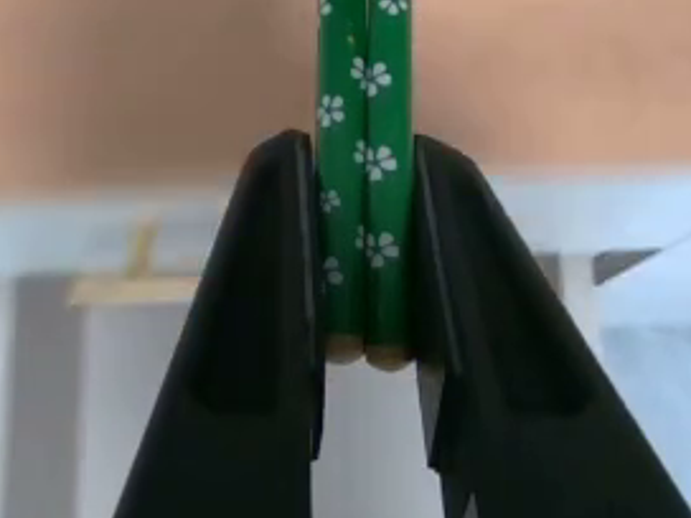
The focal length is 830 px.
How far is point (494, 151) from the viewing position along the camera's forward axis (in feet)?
0.712

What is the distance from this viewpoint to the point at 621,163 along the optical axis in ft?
0.709

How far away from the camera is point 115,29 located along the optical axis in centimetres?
22.4

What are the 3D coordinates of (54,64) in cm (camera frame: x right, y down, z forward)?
(-8.1, -5.4, 22.2)

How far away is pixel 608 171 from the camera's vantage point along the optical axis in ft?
0.709

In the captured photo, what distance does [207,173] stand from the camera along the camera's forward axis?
0.216 meters

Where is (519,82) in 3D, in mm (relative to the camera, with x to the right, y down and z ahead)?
(46, -47, 221)

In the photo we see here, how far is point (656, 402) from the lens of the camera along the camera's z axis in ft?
2.930

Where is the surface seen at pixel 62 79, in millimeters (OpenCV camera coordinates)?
(-78, -49, 221)

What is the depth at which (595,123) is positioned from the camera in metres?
0.219

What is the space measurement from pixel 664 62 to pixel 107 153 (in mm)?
150

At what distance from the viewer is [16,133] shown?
0.717ft

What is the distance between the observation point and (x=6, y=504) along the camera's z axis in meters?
0.424
